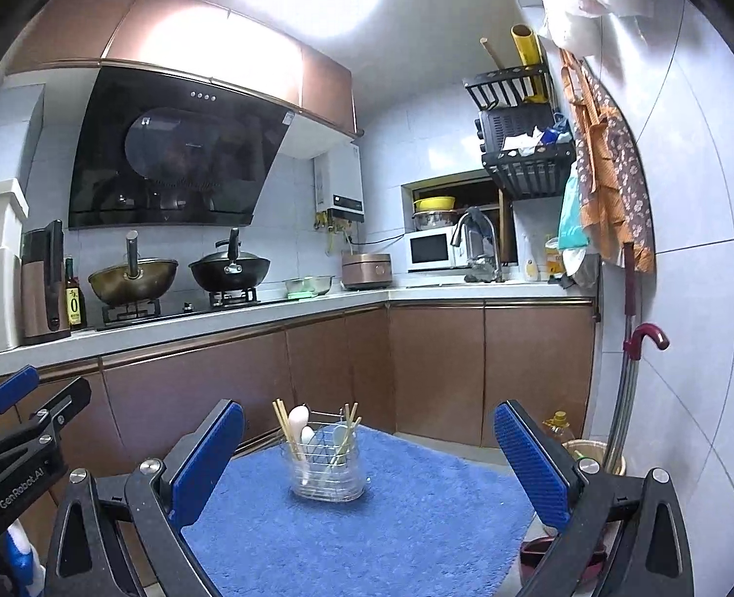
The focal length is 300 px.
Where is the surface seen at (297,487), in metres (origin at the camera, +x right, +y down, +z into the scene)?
(-0.132, 0.349, 0.466)

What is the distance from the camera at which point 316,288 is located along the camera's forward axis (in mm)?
1432

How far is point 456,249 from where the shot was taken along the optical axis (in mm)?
1689

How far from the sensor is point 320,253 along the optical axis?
6.056 feet

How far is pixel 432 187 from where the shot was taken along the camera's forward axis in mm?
1938

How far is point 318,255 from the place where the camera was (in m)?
1.829

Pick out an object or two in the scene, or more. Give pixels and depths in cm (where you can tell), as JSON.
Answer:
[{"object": "plain blue towel", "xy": [354, 538], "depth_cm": 36.1}, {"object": "clear holder", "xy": [327, 470]}]

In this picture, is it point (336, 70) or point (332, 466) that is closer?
point (332, 466)

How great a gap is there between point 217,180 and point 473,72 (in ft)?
5.558

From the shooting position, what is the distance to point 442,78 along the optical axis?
1.572m

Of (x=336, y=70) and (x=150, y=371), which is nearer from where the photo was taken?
(x=150, y=371)

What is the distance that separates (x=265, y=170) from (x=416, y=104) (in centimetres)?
126.2

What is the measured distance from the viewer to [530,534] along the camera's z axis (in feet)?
0.997

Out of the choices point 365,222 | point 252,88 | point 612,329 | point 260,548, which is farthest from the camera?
point 365,222

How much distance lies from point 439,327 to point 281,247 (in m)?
0.949

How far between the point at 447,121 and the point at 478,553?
2110 mm

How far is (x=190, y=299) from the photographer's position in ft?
3.829

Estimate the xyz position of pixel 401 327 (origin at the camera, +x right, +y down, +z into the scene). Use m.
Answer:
(0.159, 0.132, 1.366)
